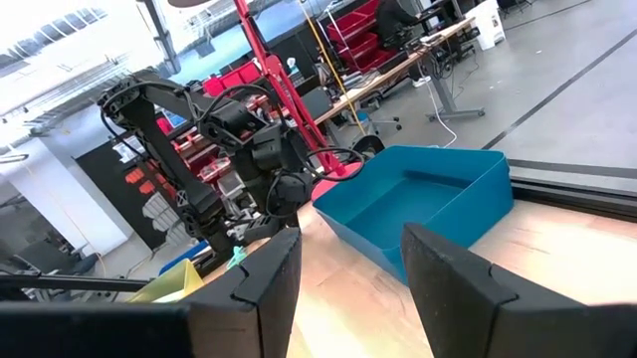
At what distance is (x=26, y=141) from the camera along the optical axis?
399.5 centimetres

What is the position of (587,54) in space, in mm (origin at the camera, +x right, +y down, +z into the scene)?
(2473, -1169, 2917)

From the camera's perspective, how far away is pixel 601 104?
2142mm

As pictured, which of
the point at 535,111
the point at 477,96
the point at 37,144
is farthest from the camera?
the point at 37,144

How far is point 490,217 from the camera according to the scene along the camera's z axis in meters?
0.363

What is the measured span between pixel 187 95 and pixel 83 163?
4.469 m

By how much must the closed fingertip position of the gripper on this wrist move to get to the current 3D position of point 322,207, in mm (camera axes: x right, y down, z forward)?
(-3, 26, 442)

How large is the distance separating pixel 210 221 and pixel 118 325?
69.7 centimetres

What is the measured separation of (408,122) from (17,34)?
417.7cm

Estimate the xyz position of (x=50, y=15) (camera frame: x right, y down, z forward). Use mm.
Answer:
(-2612, -1614, 3089)

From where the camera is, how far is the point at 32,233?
3.908m

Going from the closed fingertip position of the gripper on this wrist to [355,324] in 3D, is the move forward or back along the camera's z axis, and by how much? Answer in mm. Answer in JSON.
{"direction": "forward", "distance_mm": 244}

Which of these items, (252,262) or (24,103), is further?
(24,103)

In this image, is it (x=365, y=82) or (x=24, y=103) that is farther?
(x=24, y=103)

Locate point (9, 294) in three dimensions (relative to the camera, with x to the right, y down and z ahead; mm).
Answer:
(-565, 208, 581)

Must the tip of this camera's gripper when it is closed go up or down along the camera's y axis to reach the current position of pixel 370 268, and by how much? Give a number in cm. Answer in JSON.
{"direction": "down", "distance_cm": 9.7}

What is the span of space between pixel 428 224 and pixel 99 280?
65.8 centimetres

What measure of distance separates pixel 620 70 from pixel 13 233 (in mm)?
6197

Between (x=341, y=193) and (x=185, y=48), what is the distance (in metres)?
4.414

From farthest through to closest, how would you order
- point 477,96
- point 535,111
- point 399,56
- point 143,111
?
point 477,96, point 399,56, point 535,111, point 143,111

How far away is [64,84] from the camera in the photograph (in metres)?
3.739

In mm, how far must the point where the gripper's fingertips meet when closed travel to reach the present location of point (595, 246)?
294

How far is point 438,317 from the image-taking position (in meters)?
0.079

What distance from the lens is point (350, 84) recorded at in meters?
3.105

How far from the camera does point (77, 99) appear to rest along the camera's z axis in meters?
3.980

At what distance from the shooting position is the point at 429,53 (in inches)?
115.36
